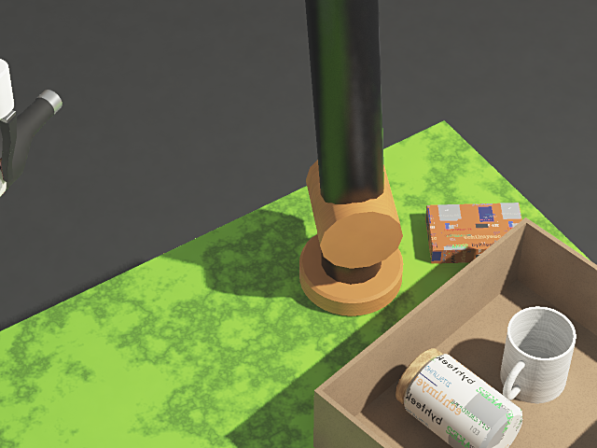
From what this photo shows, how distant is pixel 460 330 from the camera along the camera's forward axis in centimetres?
197.5

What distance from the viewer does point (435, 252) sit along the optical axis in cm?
204.0

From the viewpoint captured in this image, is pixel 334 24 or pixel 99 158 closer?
pixel 334 24

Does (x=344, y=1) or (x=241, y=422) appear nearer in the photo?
(x=344, y=1)

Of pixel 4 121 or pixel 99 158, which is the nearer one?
pixel 4 121

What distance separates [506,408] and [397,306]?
0.899 ft

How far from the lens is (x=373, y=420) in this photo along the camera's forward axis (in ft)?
6.159

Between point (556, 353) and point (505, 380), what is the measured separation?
0.082 meters

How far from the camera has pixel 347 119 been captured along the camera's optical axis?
175.7cm

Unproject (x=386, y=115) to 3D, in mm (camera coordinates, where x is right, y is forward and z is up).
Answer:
(200, 3339, 247)

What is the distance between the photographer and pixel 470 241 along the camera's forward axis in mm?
2047

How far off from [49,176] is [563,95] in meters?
1.182

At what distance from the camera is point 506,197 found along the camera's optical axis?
214.5 centimetres

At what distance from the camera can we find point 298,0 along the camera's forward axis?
3.613m

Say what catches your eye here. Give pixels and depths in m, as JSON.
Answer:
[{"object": "jar", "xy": [457, 403], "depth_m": 1.793}]

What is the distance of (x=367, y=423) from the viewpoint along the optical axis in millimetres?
1874

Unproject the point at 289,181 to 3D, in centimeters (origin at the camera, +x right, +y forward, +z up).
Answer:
(-1.9, 319.8, 9.2)

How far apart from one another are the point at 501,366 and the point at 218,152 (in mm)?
1444
